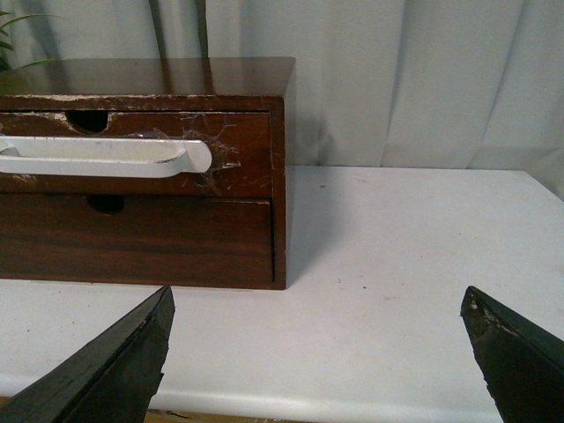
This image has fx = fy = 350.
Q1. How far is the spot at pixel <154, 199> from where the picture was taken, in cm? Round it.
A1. 34

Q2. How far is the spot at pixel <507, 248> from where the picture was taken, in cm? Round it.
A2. 46

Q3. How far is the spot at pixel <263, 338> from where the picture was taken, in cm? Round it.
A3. 34

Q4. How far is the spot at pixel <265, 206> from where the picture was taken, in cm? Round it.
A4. 33

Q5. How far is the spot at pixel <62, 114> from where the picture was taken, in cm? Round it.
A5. 31

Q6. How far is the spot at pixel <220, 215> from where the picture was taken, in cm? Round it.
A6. 34

